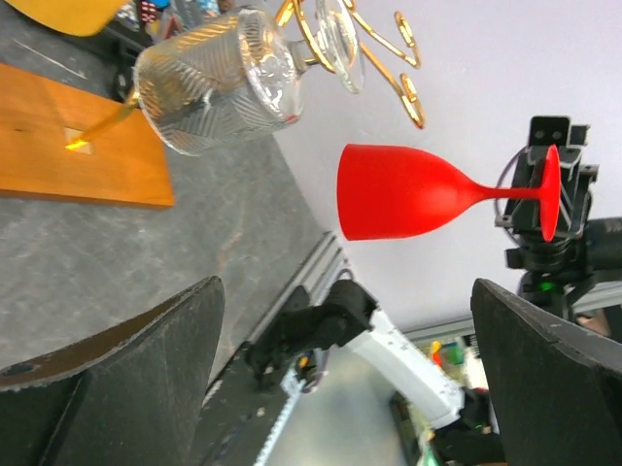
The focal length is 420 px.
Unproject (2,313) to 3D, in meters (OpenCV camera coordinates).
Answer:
(-0.245, 0.064, 0.360)

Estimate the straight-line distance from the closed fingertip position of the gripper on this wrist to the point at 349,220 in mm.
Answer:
196

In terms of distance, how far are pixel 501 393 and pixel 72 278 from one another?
407 mm

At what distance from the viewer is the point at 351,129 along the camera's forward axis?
32.06 inches

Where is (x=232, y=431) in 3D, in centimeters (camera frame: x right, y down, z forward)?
(-9.3, 24.0, 51.5)

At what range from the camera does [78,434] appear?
7.3 centimetres

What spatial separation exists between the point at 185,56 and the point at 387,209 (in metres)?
0.174

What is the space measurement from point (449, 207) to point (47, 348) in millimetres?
356

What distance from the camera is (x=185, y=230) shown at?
554mm

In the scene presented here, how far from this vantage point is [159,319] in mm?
105

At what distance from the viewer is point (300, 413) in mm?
638

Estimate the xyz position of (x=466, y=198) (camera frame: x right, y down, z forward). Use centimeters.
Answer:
(12.2, -2.7, 31.9)

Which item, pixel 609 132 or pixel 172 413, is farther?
pixel 609 132

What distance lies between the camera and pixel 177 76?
23.3 centimetres

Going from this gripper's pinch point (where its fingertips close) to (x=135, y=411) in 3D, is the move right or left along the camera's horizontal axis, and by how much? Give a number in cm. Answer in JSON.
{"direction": "left", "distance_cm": 5.0}

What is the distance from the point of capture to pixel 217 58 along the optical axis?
22.3cm

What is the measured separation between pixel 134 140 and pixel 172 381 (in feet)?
1.469

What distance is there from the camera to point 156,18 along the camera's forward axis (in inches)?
21.55

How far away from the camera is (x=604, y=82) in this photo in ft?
2.058

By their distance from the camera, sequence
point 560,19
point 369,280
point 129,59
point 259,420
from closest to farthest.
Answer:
point 129,59
point 259,420
point 560,19
point 369,280

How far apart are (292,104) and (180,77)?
0.199 feet

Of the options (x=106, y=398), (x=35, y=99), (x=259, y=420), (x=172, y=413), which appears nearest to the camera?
(x=106, y=398)

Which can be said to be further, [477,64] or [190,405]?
[477,64]

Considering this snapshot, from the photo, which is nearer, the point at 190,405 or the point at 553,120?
the point at 190,405

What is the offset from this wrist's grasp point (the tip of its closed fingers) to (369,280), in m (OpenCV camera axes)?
(0.120, 0.087, 0.790)

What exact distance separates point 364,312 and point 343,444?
27.3cm

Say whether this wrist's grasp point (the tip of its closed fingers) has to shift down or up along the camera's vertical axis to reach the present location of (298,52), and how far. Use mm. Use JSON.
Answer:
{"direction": "up", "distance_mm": 113}
